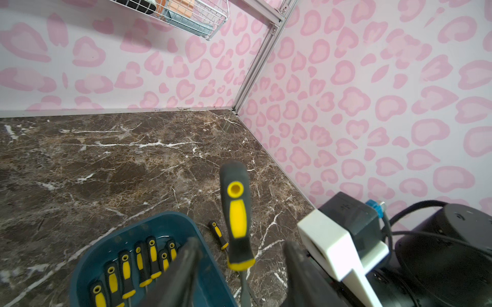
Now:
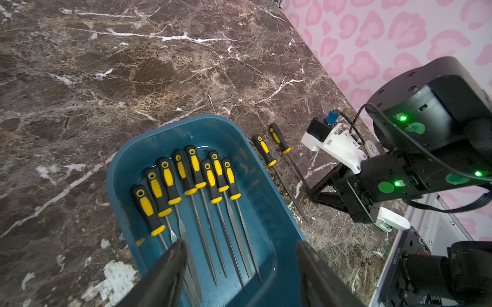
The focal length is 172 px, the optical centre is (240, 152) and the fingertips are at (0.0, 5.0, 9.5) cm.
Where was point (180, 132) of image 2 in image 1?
[143, 226]
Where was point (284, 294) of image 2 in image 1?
out of view
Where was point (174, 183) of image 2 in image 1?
[131, 275]
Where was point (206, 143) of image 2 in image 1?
[166, 233]
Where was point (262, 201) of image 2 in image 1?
[211, 287]
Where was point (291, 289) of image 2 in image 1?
out of view
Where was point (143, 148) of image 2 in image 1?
[107, 244]
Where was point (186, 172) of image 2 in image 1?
[144, 263]
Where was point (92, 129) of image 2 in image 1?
[63, 229]
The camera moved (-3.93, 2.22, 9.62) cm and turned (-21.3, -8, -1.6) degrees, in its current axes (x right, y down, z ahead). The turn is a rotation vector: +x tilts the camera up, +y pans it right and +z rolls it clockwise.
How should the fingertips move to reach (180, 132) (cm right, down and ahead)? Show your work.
Same point in image 1: (143, 226)
Lens distortion: small, but non-square pixels can throw off triangulation
Estimated depth: about 22.2 cm
Right of the camera = (x - centre x) * depth / focal length = (180 - 240) * 22.2 / 172 = -7.7 cm
Down from the camera = (y - centre y) * depth / focal length = (132 - 152) * 22.2 / 172 = -2.6 cm
From the fingertips = (right, down, depth) - fingertips = (-7.7, -2.6, 22.2) - (0.0, 5.0, 9.5) = (-7.7, -7.6, 12.7) cm
Would the fingertips close on that exact spot? no
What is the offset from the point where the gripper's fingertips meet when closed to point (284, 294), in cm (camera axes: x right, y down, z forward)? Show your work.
Same point in image 1: out of view, so can't triangulate
Estimated depth: about 21.2 cm
Right of the camera: about 5.4 cm
Down from the camera: about 16.4 cm
From the fingertips = (right, down, depth) - fingertips = (5.4, 16.4, 21.2) - (0.0, 5.0, 9.5) = (5.4, 11.4, 11.7) cm
Would the fingertips close on that exact spot? no
